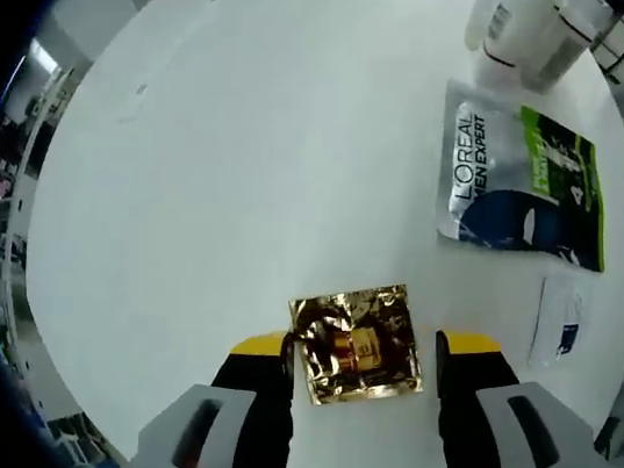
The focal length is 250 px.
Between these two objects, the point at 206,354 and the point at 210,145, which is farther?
the point at 210,145

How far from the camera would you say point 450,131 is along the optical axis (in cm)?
12.7

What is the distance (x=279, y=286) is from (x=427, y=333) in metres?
0.08

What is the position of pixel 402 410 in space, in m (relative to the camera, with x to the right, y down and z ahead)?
(0.047, 0.103, 0.108)

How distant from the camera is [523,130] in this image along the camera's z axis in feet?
0.37

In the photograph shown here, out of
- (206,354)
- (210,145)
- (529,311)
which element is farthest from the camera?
(210,145)

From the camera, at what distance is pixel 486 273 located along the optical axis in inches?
4.37

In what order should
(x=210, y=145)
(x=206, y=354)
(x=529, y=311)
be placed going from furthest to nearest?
(x=210, y=145), (x=206, y=354), (x=529, y=311)

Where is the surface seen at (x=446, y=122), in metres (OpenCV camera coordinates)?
(0.083, -0.072, 0.128)

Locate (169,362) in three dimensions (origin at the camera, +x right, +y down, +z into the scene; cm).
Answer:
(-11.0, 9.3, 14.1)

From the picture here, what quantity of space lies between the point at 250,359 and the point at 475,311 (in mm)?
117

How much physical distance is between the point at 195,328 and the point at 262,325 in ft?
0.16

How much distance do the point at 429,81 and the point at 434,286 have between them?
140 mm

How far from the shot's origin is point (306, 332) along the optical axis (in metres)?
0.13

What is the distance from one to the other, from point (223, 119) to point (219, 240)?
0.296 feet

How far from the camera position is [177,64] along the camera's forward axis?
0.645 ft

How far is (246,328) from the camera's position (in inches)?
5.24

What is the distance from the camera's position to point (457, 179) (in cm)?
12.1

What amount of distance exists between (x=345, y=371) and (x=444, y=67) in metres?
0.22

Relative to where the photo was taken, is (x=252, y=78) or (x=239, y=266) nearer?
(x=239, y=266)

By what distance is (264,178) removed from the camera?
0.477 feet

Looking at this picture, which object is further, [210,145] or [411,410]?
[210,145]

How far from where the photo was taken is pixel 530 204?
0.11 meters
